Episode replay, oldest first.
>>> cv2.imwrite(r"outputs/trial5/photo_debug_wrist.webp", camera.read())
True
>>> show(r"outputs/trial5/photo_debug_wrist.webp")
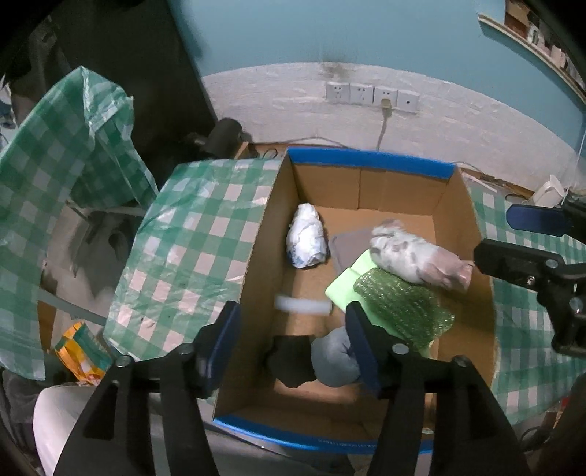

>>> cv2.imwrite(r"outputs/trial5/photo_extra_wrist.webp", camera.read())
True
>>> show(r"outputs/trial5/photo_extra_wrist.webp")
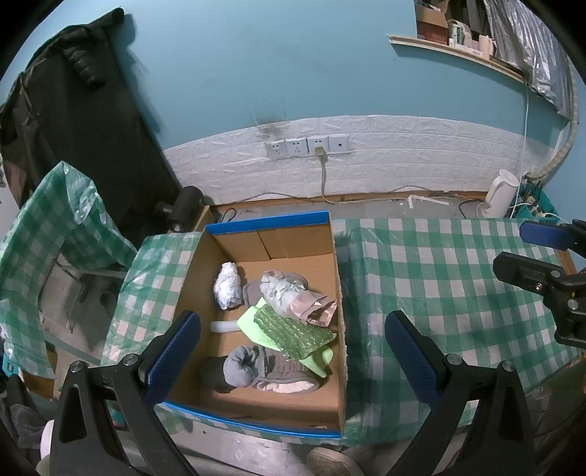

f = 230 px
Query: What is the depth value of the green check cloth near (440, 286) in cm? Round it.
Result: 34 cm.
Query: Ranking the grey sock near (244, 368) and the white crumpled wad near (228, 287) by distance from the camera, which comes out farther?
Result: The white crumpled wad.
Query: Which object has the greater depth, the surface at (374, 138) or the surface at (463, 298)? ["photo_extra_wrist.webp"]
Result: The surface at (374, 138).
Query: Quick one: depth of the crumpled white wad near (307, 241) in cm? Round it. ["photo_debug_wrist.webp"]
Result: 27 cm.
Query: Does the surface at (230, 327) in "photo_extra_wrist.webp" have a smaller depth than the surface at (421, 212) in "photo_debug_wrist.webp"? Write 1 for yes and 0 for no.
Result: 0
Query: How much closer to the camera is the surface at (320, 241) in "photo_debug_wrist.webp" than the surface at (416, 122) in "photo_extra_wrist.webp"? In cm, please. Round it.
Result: 40 cm.
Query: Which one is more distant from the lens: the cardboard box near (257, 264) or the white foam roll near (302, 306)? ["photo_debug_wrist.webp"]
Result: The white foam roll.
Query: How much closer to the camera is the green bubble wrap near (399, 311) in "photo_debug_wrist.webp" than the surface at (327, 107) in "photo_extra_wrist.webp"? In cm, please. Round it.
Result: 50 cm.
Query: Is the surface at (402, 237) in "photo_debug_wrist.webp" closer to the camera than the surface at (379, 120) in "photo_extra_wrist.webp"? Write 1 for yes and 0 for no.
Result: 1
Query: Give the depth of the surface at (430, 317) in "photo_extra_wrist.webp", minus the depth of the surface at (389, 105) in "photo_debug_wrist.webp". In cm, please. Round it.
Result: -32 cm.
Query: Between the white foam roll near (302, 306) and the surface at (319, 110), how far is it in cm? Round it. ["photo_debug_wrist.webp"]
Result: 77 cm.
